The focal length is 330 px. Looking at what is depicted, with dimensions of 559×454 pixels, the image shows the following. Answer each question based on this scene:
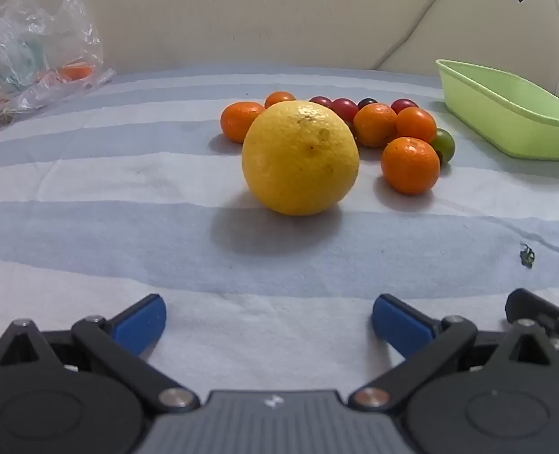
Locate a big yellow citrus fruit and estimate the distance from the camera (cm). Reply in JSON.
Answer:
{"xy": [300, 158], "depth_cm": 16.0}

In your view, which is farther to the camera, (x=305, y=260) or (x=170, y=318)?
(x=305, y=260)

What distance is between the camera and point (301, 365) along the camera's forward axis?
129mm

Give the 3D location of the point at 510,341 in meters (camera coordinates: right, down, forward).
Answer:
(0.061, 0.031, 0.068)

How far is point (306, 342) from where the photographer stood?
0.448ft

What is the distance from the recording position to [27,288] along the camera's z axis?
0.15m

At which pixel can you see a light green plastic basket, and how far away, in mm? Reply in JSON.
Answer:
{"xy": [514, 111], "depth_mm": 219}

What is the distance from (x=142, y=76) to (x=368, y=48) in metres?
0.35

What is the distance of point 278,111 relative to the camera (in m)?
0.17

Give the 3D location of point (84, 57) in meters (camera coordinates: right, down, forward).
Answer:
(-0.299, -0.260, 0.396)

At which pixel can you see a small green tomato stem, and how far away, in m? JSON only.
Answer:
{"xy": [526, 256], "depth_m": 0.167}

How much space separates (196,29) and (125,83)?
0.449 ft

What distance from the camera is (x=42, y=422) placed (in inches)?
1.63

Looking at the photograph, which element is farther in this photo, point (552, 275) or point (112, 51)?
point (112, 51)

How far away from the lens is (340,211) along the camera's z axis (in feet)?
0.65

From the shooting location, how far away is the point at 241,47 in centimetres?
45.5

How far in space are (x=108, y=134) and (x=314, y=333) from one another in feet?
0.86

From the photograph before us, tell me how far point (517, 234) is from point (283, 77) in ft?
1.10

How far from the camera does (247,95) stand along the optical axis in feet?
1.12

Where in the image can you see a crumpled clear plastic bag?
(44,49)

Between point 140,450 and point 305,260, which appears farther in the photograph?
point 305,260
